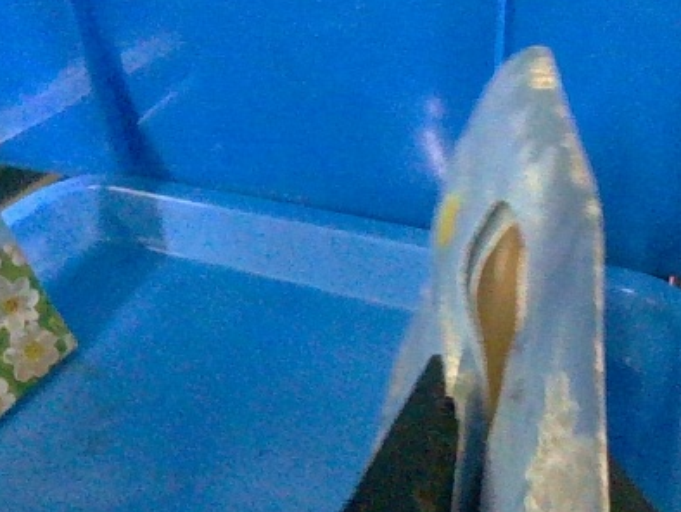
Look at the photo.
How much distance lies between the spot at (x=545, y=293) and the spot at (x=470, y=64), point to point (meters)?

0.189 m

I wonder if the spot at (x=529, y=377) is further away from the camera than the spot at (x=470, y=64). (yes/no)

No

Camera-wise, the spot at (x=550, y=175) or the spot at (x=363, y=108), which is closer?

The spot at (x=550, y=175)

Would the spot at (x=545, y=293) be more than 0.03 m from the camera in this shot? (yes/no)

Yes

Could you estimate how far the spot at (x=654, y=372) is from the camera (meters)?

0.255 m

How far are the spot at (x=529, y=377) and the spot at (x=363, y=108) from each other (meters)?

0.216 m

